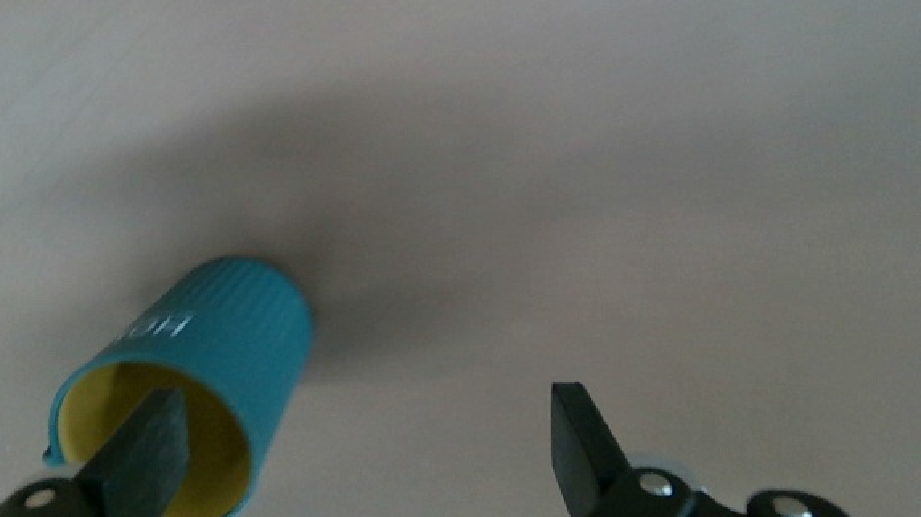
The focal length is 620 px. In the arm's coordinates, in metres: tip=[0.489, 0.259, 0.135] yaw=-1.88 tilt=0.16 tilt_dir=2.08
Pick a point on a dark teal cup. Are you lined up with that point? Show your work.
Dark teal cup: at (225, 339)
Spot straight below the gripper: (415, 233)
Error right in the image: about -0.065 m
Error up in the image: about -0.020 m
Image right, in the arm's axes = (cos(yaw), sin(yaw)) = (cos(-1.88), sin(-1.88)) = (-0.304, -0.953)
Image up, in the arm's axes = (-sin(yaw), cos(yaw)) = (0.953, -0.304)
Move = error right * image right + error up * image up = -0.065 * (-0.304, -0.953) + (-0.020) * (0.953, -0.304) = (0.001, 0.068) m
Goal = tip + move = (0.489, 0.259) + (0.001, 0.068) = (0.490, 0.327) m
Length of the move = sqrt(0.001^2 + 0.068^2) = 0.068 m
Lined up (within 0.02 m)? 0.068 >= 0.02, so no
